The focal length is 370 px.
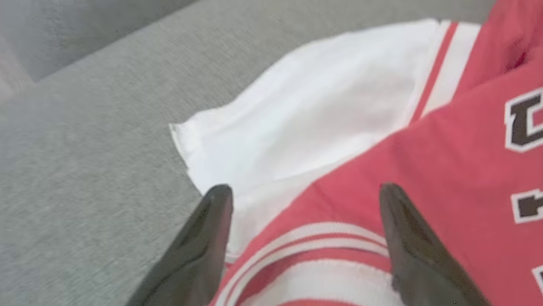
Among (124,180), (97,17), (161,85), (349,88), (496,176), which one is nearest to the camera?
(496,176)

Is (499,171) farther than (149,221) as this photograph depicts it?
No

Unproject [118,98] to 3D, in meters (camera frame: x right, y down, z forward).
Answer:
(-0.083, -0.029, 0.210)

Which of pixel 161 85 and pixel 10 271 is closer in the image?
pixel 10 271

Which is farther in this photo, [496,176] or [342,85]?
[342,85]

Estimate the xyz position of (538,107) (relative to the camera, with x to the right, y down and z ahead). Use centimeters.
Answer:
(10.8, -1.9, 14.0)

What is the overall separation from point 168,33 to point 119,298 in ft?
0.51

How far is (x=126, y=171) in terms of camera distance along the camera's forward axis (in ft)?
0.60

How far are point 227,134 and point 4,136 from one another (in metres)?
0.13

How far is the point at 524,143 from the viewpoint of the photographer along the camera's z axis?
0.14 meters

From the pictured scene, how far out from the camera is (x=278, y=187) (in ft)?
0.49

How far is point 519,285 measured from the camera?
0.426 feet

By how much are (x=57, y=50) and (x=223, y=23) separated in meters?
0.18

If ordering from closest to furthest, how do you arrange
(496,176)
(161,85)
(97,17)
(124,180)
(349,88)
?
(496,176)
(349,88)
(124,180)
(161,85)
(97,17)

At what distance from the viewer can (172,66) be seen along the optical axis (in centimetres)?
21.7

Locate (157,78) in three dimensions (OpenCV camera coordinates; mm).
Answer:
(-63, -41, 213)

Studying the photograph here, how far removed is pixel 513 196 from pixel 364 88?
7.5cm

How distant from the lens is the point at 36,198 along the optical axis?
182 millimetres

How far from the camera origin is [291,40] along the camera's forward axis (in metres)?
0.21

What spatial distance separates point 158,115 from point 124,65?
0.160 ft

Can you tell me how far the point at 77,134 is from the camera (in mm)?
200

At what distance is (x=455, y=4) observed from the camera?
21.8 centimetres

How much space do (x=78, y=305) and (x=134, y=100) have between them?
10.5 cm
